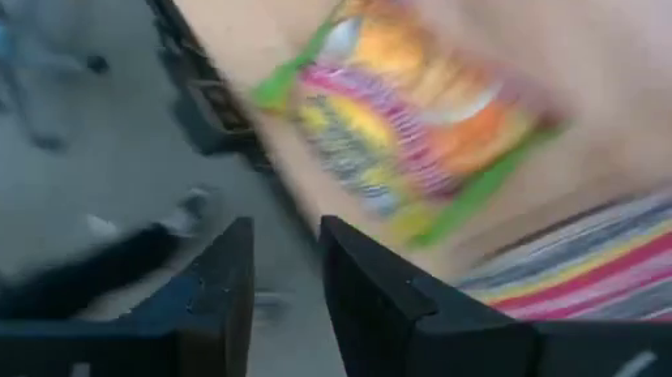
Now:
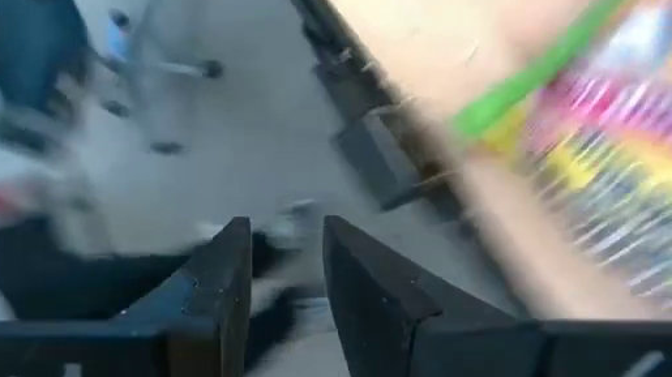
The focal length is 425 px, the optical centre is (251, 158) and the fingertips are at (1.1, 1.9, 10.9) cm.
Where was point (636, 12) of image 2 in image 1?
[342, 18]
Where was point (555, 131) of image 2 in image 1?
[306, 97]
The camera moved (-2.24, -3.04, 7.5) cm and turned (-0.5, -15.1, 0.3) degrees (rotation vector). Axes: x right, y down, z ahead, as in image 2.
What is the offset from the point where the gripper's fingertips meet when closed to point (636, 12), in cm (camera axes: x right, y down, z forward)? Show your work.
Same point in image 1: (342, 18)
Lens distortion: small
With the camera's turn undone = (342, 18) rotated by (0.5, 15.1, -0.3) degrees = (469, -1)
Disparity in x = 469 − 636 = -167 px
Pixels from centre = 469 − 251 = 218 px
Depth = (focal length × move right − pixels from centre × move ahead) ÷ disparity = (425 × (-2.24) − 218 × 7.5) ÷ (-167) = (-952 − 1635) ÷ (-167) = -2587 ÷ (-167) = 15.5 cm
Right of the camera ≈ 14.2 cm
Down from the camera ≈ -5.4 cm
Offset = (right, down, depth) − fingertips = (14.2, -5.4, 15.5) − (1.1, 1.9, 10.9) = (13.1, -7.3, 4.6) cm
Would the fingertips close on that exact spot? no
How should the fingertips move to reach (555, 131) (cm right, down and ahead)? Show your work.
Same point in image 1: (306, 97)
Lens distortion: small
With the camera's turn undone = (306, 97) rotated by (0.5, 15.1, -0.3) degrees = (427, 88)
Disparity in x = 427 − 555 = -128 px
Pixels from centre = 427 − 251 = 176 px
Depth = (focal length × move right − pixels from centre × move ahead) ÷ disparity = (425 × (-2.24) − 176 × 7.5) ÷ (-128) = (-952 − 1320) ÷ (-128) = -2272 ÷ (-128) = 17.8 cm
Right of the camera ≈ 12.9 cm
Down from the camera ≈ -1.2 cm
Offset = (right, down, depth) − fingertips = (12.9, -1.2, 17.8) − (1.1, 1.9, 10.9) = (11.8, -3.1, 6.9) cm
Would the fingertips close on that exact spot? no
